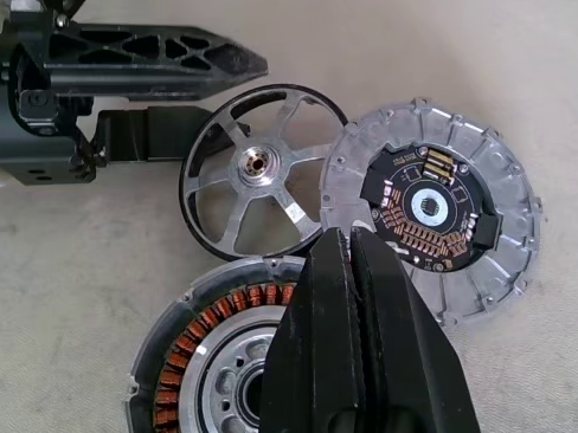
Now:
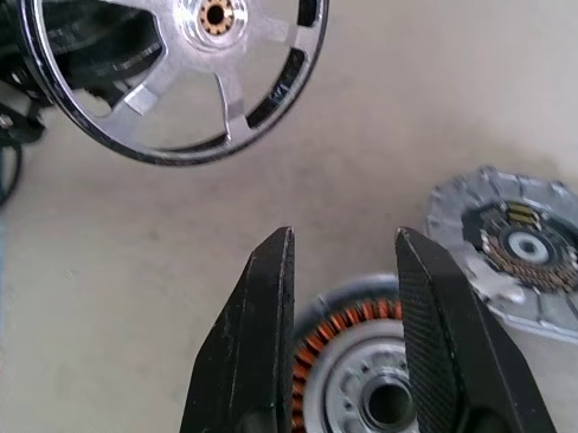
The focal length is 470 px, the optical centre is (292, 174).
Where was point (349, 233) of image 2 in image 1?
[224, 218]
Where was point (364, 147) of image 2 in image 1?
hidden
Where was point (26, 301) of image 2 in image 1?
out of view
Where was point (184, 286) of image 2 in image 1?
[46, 301]
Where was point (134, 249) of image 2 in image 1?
out of view
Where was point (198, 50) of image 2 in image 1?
moved
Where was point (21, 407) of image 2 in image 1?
out of view
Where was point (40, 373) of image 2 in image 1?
out of view
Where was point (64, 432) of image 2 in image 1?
out of view
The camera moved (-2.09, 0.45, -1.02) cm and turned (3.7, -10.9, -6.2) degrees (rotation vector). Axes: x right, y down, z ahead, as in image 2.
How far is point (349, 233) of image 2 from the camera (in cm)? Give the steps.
Same point in image 1: (224, 218)
Lens distortion: small
Corrected for the turn = (224, 218) rotated by (-3.7, 10.9, 6.2) degrees = (308, 245)
Shift in x = 308 - 349 = -41 px
Pixels from centre = 308 - 292 = 16 px
Depth = (focal length * move right - pixels from centre * move ahead) / shift = (470 * (-2.09) - 16 * (-1.02)) / (-41) = (-982.3 - (-16.32)) / (-41) = -965.98 / (-41) = 23.6 cm
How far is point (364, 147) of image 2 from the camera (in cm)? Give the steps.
Same point in image 1: hidden, so can't triangulate
Estimated depth: about 26.3 cm
